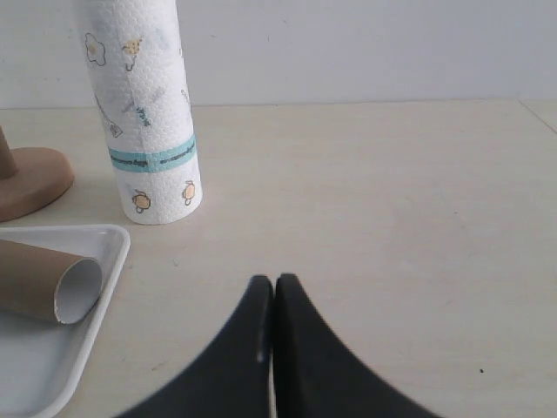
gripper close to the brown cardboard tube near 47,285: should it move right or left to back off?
right
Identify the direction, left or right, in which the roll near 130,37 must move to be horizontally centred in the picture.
right
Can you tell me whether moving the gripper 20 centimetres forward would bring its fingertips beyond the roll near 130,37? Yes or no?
no
